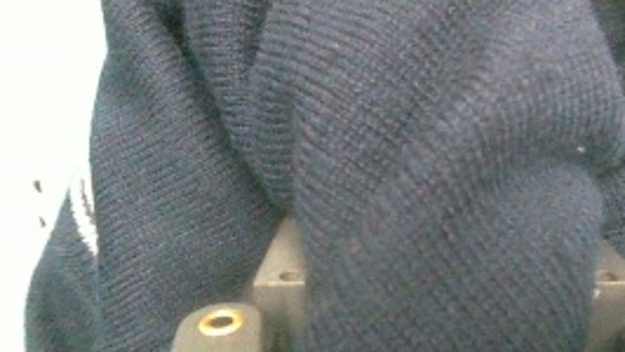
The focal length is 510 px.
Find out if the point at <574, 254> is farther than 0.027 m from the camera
yes
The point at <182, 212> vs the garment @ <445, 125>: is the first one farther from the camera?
yes
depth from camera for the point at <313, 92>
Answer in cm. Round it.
Looks like 8 cm.
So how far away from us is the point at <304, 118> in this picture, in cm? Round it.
Maybe 8 cm.
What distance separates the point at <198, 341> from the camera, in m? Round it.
Looks like 0.07 m.
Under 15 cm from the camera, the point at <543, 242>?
yes
